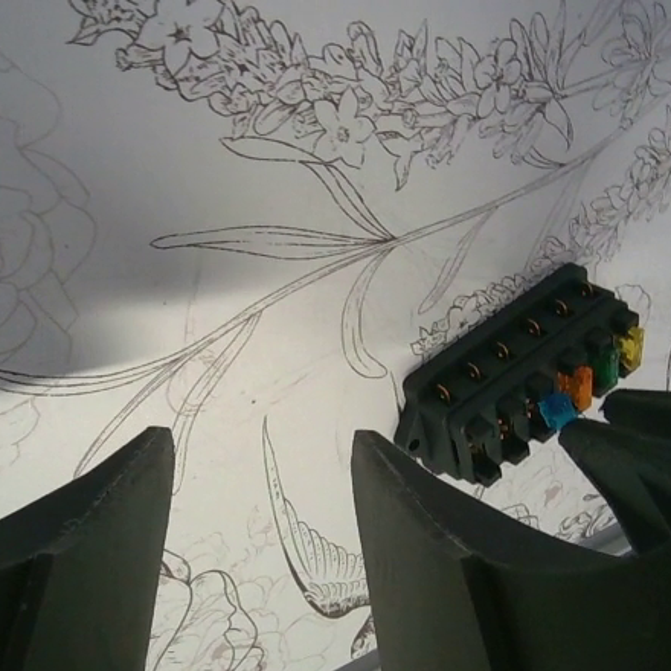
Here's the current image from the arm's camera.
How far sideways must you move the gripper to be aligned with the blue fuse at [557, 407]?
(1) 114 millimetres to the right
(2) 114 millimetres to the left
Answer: (1) 114 millimetres to the right
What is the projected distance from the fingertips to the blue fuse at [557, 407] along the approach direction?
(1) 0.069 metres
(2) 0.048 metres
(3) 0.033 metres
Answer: (2) 0.048 metres
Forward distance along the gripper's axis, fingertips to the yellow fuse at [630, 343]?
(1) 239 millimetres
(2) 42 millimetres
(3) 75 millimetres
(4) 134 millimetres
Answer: (3) 75 millimetres
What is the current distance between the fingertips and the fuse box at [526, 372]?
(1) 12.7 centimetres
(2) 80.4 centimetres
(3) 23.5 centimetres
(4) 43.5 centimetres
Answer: (1) 12.7 centimetres
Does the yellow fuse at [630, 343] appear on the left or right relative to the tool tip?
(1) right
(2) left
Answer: (1) right
